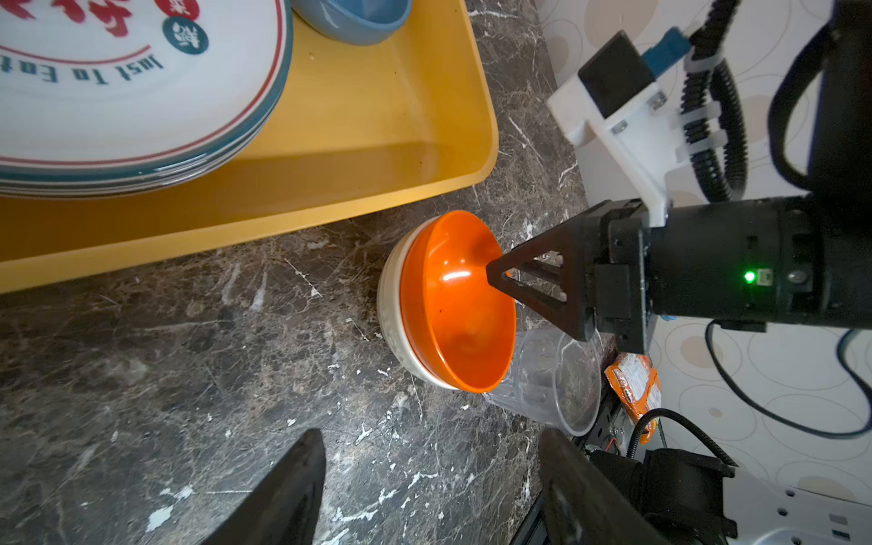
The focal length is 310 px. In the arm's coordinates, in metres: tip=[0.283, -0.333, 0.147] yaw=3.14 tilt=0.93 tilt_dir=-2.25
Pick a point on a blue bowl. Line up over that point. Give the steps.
Blue bowl: at (352, 21)
Spot straight below the gripper: (292, 395)
Gap right in the image ≈ 0.004 m
Gap up in the image ≈ 0.228 m
Image right, in the arm's axes = (cos(yaw), sin(yaw)) = (cos(3.14), sin(3.14)) = (-1.000, 0.002)
Image up, in the arm's axes = (-sin(yaw), cos(yaw)) = (-0.002, -1.000)
Move = gap right × image right + gap up × image up = 0.004 × (-1.000, 0.002) + 0.228 × (-0.002, -1.000) = (-0.004, -0.228) m
Target = tip + move = (0.283, -0.333) + (-0.004, -0.228) = (0.279, -0.561) m
Length of the move = √((-0.004)² + (-0.228)²) = 0.228 m
Lined up already (within 0.02 m)? 0.228 ≥ 0.02, so no
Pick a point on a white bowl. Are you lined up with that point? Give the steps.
White bowl: at (388, 282)
Spot straight below the gripper: (292, 395)
Gap right in the image ≈ 0.036 m
Gap up in the image ≈ 0.065 m
Image right, in the arm's axes = (cos(yaw), sin(yaw)) = (cos(3.14), sin(3.14)) = (-1.000, 0.002)
Image up, in the arm's axes = (-sin(yaw), cos(yaw)) = (-0.002, -1.000)
Move = gap right × image right + gap up × image up = 0.036 × (-1.000, 0.002) + 0.065 × (-0.002, -1.000) = (-0.036, -0.065) m
Target = tip + move = (0.283, -0.333) + (-0.036, -0.065) = (0.247, -0.398) m
Length of the move = √((-0.036)² + (-0.065)²) = 0.074 m
Lined up (within 0.02 m)? 0.074 ≥ 0.02, so no
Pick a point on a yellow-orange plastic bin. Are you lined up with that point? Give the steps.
Yellow-orange plastic bin: at (379, 133)
Spot straight below the gripper: (292, 395)
Gap right in the image ≈ 0.052 m
Gap up in the image ≈ 0.195 m
Image right, in the arm's axes = (cos(yaw), sin(yaw)) = (cos(3.14), sin(3.14)) = (-1.000, 0.002)
Image up, in the arm's axes = (-sin(yaw), cos(yaw)) = (-0.002, -1.000)
Move = gap right × image right + gap up × image up = 0.052 × (-1.000, 0.002) + 0.195 × (-0.002, -1.000) = (-0.052, -0.195) m
Target = tip + move = (0.283, -0.333) + (-0.052, -0.195) = (0.231, -0.528) m
Length of the move = √((-0.052)² + (-0.195)²) = 0.202 m
Lined up (within 0.02 m)? 0.202 ≥ 0.02, so no
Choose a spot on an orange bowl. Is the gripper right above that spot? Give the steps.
Orange bowl: at (458, 314)
Spot straight below the gripper: (292, 395)
Gap right in the image ≈ 0.109 m
Gap up in the image ≈ 0.050 m
Image right, in the arm's axes = (cos(yaw), sin(yaw)) = (cos(3.14), sin(3.14)) = (-1.000, 0.002)
Image up, in the arm's axes = (-sin(yaw), cos(yaw)) = (-0.002, -1.000)
Move = gap right × image right + gap up × image up = 0.109 × (-1.000, 0.002) + 0.050 × (-0.002, -1.000) = (-0.109, -0.050) m
Target = tip + move = (0.283, -0.333) + (-0.109, -0.050) = (0.174, -0.383) m
Length of the move = √((-0.109)² + (-0.050)²) = 0.120 m
Lined up (within 0.02 m)? 0.120 ≥ 0.02, so no
